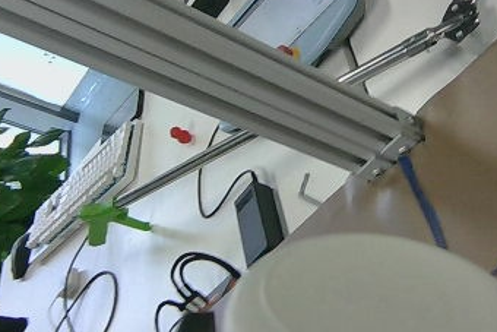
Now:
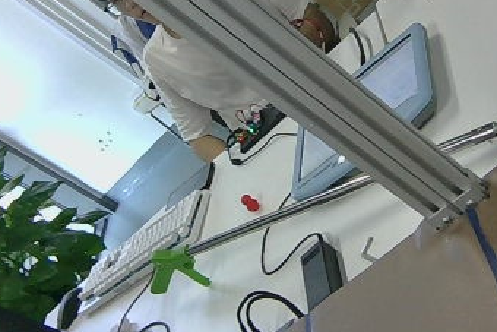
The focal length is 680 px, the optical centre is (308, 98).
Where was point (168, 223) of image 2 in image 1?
[103, 161]
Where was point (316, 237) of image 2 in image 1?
[250, 176]
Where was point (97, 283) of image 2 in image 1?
[42, 230]
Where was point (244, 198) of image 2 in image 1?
[174, 130]
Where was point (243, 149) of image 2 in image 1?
hidden
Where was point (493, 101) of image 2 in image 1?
out of view
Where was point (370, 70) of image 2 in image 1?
out of view
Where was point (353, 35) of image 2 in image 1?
out of view
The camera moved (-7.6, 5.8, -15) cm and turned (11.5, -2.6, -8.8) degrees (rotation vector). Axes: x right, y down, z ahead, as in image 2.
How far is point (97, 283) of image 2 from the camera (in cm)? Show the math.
Same point in image 1: (42, 230)
Lens distortion: small
Corrected for the turn = (42, 230) rotated by (-11.5, 2.6, 8.8) degrees = (35, 332)
Shift in x = 35 - 97 = -62 px
Pixels from centre = 35 - 308 = -273 px
Depth = (focal length * move right - pixels from centre * move ahead) / shift = (680 * (-7.6) - (-273) * (-15)) / (-62) = (-5168 - 4095) / (-62) = -9263 / (-62) = 149.4 cm
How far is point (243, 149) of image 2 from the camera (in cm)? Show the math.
Same point in image 1: hidden, so can't triangulate
Estimated depth ~ 139.4 cm
